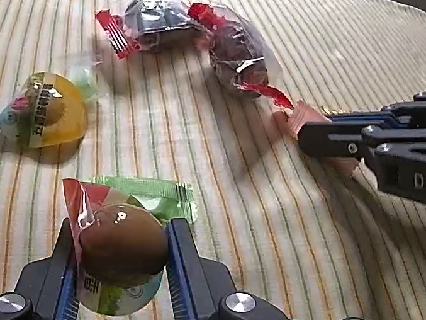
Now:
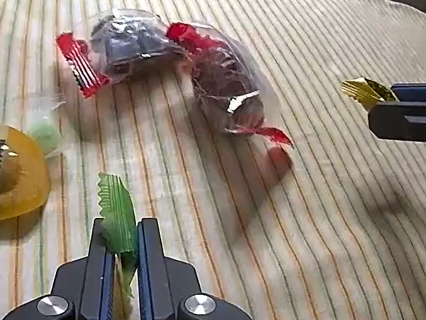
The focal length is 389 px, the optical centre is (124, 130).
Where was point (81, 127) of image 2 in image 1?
[114, 83]
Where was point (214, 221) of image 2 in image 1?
[223, 161]
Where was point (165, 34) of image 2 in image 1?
[187, 13]
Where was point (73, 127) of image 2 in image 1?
[107, 83]
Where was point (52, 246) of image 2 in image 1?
[86, 172]
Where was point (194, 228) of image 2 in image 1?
[205, 166]
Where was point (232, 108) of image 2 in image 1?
[240, 68]
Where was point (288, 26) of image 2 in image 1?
[298, 16]
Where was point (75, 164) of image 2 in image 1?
[108, 111]
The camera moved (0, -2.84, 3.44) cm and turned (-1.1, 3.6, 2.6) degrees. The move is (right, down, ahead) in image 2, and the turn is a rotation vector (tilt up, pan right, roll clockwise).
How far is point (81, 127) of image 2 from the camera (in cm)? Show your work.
In image 1: (114, 83)
Lens distortion: small
Corrected for the turn = (114, 83) rotated by (1.1, -3.6, -2.6) degrees = (87, 76)
Parallax in y = 76 - 127 = -51 px
Pixels from centre = 76 - 130 = -54 px
Depth = (focal length * move down - pixels from centre * move ahead) / parallax = (389 * (-2.84) - (-54) * 3.44) / (-51) = (-1104.76 - (-185.76)) / (-51) = -919 / (-51) = 18.0 cm
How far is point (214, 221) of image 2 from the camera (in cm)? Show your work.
In image 1: (223, 161)
Lens distortion: small
Corrected for the turn = (223, 161) rotated by (1.1, -3.6, -2.6) degrees = (198, 149)
Parallax in y = 149 - 221 = -72 px
Pixels from centre = 149 - 130 = 19 px
Depth = (focal length * move down - pixels from centre * move ahead) / parallax = (389 * (-2.84) - 19 * 3.44) / (-72) = (-1104.76 - 65.36) / (-72) = -1170.12 / (-72) = 16.3 cm
